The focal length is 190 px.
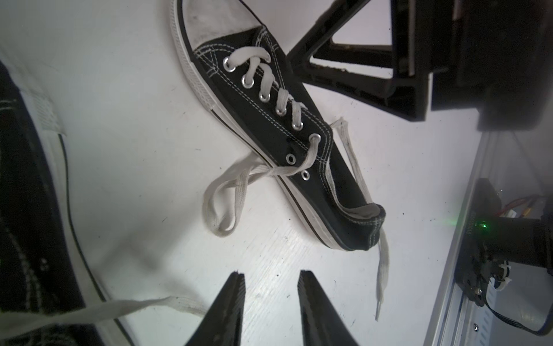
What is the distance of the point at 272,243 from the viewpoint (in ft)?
0.586

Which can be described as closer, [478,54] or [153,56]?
[478,54]

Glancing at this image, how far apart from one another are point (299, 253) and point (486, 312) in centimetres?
36.2

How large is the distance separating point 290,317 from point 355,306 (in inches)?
3.19

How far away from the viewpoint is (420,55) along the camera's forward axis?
3.42 inches

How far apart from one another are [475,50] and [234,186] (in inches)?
6.23

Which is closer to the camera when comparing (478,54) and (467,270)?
(478,54)

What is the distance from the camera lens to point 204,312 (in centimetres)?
14.9

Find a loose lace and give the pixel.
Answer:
(119, 308)

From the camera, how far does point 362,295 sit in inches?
8.47

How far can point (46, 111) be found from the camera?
0.113 m

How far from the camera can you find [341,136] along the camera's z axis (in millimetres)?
230

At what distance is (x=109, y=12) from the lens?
14.5cm

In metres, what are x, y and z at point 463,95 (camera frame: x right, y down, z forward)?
(0.087, -0.032, 0.088)

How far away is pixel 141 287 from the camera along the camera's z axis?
0.441ft

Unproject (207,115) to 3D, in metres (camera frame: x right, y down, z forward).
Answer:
(-0.056, -0.044, 0.167)

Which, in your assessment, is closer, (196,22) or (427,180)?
(196,22)

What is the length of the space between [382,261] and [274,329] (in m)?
0.147
